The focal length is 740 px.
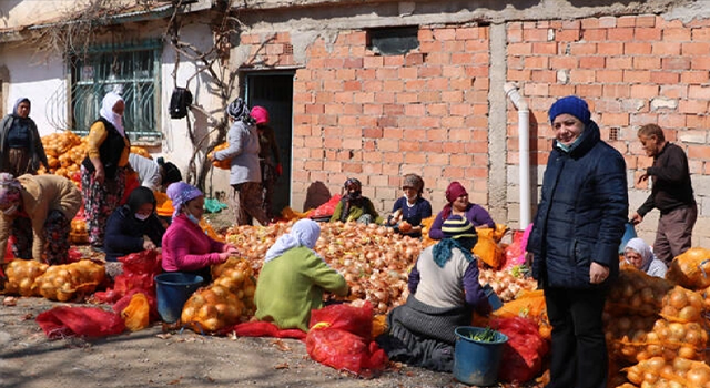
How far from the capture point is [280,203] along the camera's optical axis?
39.3ft

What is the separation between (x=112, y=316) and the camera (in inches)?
217

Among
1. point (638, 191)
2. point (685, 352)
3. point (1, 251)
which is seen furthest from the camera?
point (638, 191)

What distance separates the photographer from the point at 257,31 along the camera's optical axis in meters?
11.3

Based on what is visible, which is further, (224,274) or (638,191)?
(638,191)

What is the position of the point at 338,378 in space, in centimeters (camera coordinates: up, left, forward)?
(-118, 11, 475)

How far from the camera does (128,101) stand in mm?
13102

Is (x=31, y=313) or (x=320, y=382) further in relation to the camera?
(x=31, y=313)

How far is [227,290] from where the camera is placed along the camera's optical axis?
578 cm

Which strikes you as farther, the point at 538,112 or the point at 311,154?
the point at 311,154

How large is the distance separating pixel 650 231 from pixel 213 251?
492 cm

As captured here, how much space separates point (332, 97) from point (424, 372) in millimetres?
6098

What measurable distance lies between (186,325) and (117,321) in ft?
1.67

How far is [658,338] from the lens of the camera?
14.7ft

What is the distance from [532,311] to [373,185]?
5.14 m

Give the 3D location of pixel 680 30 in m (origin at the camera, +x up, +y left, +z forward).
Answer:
(1.79, -3.55, 8.12)

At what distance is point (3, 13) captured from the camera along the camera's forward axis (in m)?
16.2

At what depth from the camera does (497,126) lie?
9.24 meters

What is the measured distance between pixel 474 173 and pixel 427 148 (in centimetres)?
75

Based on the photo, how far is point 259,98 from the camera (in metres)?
11.9

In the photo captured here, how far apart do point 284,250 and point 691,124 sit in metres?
5.01

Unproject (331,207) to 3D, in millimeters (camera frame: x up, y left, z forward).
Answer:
(-186, 315, 10188)

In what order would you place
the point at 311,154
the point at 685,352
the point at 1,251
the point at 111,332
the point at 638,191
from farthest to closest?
the point at 311,154 > the point at 638,191 > the point at 1,251 > the point at 111,332 > the point at 685,352
